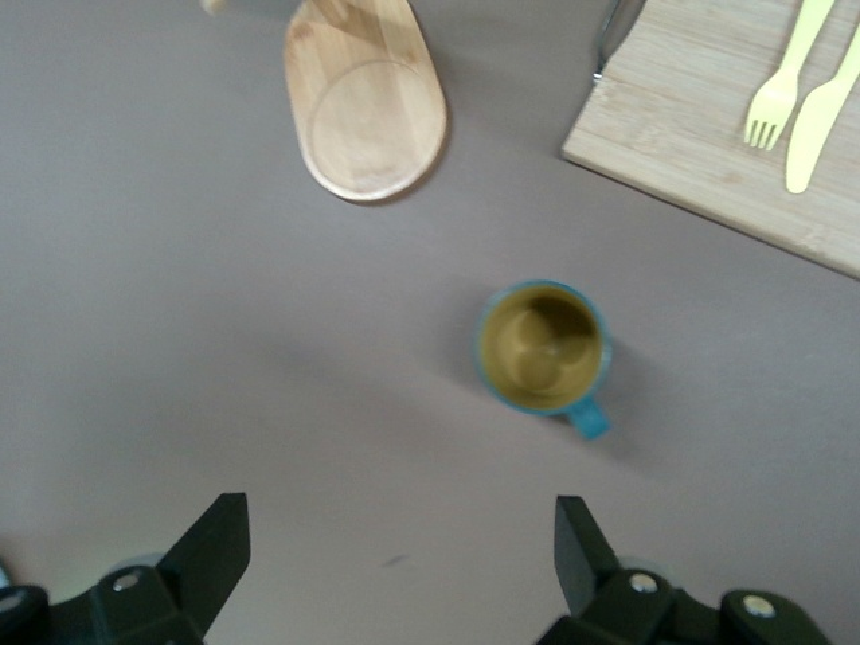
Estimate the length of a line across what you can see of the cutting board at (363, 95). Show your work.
Physical size ≈ 13.8 cm
Opposite edges: (293, 110), (437, 81)
Size in pixels = √((437 - 293)² + (110 - 81)²) = 147 px
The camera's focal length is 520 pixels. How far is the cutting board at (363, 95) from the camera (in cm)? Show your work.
Distance = focal length · physical size / size in pixels = 520 · 13.8 / 147 = 48.8 cm
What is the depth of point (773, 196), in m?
0.363
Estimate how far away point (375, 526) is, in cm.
44.0
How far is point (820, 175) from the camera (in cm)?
35.5
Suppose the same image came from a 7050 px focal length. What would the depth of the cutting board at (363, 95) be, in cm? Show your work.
Distance = focal length · physical size / size in pixels = 7050 · 13.8 / 147 = 661.8 cm
